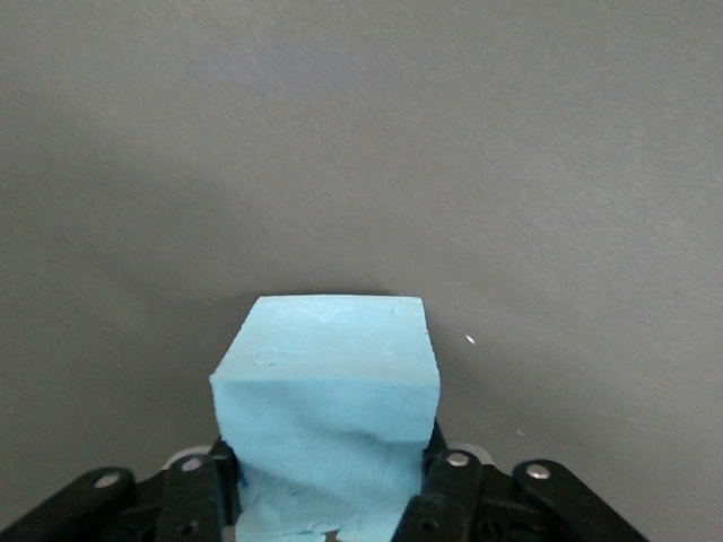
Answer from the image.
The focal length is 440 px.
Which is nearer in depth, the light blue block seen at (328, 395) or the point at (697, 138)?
The light blue block seen at (328, 395) is nearer the lens.

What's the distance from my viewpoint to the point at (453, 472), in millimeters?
Approximately 109 mm.

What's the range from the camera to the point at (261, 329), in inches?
Maybe 5 in.

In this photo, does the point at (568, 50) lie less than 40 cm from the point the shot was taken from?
yes

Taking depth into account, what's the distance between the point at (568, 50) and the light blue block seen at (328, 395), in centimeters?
15 cm or so.

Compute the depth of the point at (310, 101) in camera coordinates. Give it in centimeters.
Maybe 16 cm.

